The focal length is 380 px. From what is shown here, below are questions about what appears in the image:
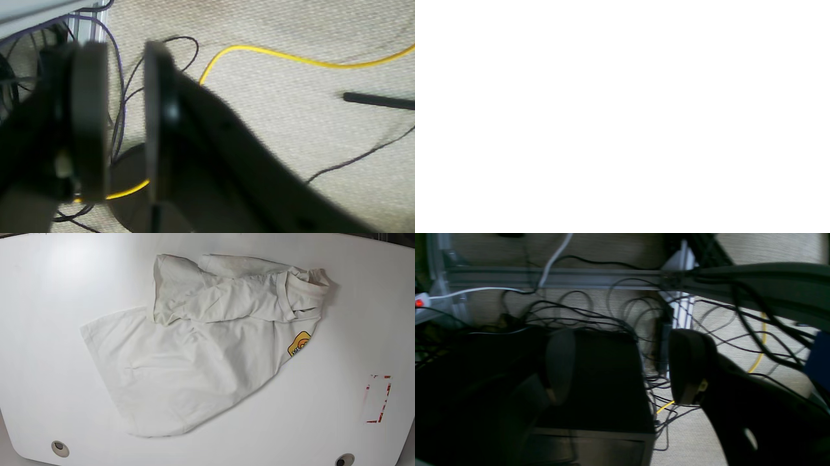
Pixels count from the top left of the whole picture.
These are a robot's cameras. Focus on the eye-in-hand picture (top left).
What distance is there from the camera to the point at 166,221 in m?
0.787

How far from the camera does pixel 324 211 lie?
0.067 m

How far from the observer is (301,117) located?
2.449 feet

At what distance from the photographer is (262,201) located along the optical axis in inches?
2.62

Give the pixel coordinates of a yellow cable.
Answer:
(331, 65)

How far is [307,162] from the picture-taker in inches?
30.83

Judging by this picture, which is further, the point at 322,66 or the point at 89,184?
the point at 322,66

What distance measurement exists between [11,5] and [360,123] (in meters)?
0.656

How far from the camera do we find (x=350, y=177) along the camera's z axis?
80.3cm

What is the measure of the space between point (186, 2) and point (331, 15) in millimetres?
239

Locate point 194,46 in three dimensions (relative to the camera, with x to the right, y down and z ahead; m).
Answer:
(-0.026, -0.123, 0.676)

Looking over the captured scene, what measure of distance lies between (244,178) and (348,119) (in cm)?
72.5

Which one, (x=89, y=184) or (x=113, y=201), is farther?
(x=113, y=201)

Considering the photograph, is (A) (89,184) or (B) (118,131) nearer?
(A) (89,184)

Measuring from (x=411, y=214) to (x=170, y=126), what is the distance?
34.17 inches

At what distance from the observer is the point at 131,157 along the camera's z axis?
0.723 m

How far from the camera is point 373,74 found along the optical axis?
72.8 cm

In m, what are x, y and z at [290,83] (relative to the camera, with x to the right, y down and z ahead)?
(0.140, -0.061, 0.720)
